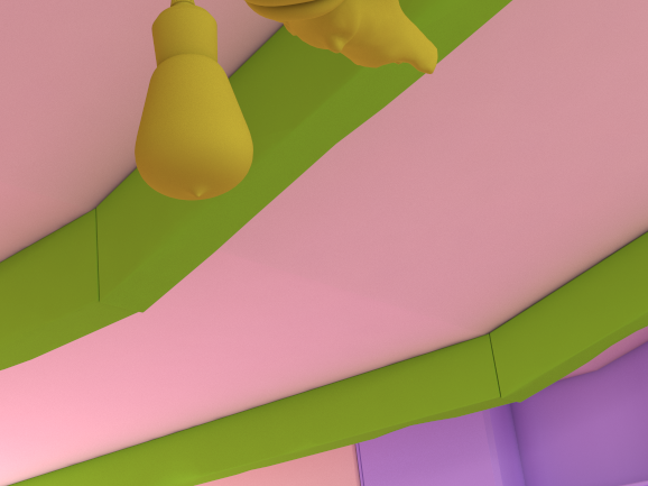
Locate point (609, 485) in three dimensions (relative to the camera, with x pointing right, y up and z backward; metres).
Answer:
(1.33, -1.13, -4.74)

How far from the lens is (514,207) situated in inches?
132

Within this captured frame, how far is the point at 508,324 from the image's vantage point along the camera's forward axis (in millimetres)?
4084

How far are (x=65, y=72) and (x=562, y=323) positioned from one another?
2386 millimetres

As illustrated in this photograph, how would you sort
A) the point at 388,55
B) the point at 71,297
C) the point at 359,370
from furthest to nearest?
1. the point at 359,370
2. the point at 71,297
3. the point at 388,55

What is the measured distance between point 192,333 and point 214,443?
1.44 meters

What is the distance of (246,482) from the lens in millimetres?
5867

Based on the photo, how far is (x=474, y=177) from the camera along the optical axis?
10.3ft

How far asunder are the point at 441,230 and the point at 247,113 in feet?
3.89

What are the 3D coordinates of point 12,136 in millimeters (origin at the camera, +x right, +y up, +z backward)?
(-741, 255, -2329)

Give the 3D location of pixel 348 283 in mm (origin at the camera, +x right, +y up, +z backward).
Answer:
(81, -139, -3432)

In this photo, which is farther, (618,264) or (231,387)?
(231,387)

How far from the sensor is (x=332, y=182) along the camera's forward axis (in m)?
2.91

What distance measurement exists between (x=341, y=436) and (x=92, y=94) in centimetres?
257

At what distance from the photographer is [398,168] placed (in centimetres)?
296

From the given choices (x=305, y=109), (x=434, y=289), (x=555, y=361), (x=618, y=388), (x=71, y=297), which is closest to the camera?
(x=305, y=109)

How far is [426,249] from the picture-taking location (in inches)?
134

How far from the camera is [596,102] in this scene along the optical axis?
119 inches

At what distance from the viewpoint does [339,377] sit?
4.52 meters

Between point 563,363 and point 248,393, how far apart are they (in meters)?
1.47

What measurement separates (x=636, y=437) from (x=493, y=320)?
1.16 m

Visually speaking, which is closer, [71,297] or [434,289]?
[71,297]
